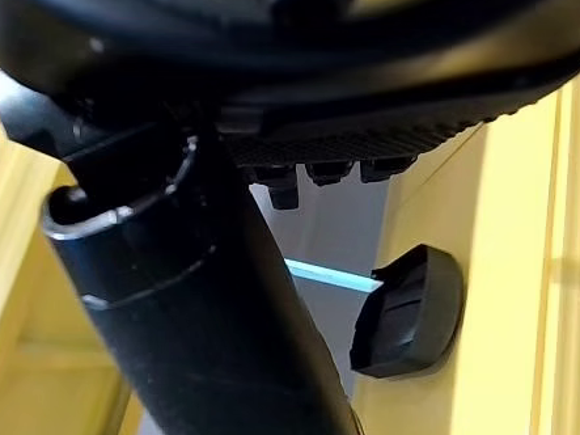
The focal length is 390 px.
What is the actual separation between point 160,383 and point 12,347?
275 mm

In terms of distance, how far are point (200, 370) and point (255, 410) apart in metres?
0.012

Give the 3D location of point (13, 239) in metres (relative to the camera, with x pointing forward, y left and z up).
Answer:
(0.264, 0.186, -0.015)

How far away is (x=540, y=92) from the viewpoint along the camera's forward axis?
6.3cm

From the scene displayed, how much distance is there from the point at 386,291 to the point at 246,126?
542 millimetres

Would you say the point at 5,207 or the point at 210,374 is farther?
the point at 5,207

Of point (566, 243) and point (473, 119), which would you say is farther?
point (566, 243)

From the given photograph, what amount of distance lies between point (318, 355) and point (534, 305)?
290mm

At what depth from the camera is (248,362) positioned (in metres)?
0.059

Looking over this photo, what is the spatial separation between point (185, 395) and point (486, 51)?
0.065 meters

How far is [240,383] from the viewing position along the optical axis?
6.0 cm

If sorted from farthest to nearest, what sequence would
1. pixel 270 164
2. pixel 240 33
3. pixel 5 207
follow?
pixel 5 207, pixel 270 164, pixel 240 33

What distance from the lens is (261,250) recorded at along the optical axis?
0.060 meters

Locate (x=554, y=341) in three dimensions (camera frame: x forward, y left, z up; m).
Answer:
(0.270, -0.184, -0.086)

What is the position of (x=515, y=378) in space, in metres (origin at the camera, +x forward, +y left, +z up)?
(0.288, -0.169, -0.120)

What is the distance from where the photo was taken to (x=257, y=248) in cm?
5.9

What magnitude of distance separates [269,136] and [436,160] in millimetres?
563

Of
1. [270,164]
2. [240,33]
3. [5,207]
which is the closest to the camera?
[240,33]

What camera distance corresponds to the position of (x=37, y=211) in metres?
0.270

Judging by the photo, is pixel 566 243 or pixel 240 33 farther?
pixel 566 243

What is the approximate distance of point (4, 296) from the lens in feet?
0.826

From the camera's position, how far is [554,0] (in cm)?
5.2

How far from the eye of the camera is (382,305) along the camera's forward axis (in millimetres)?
581
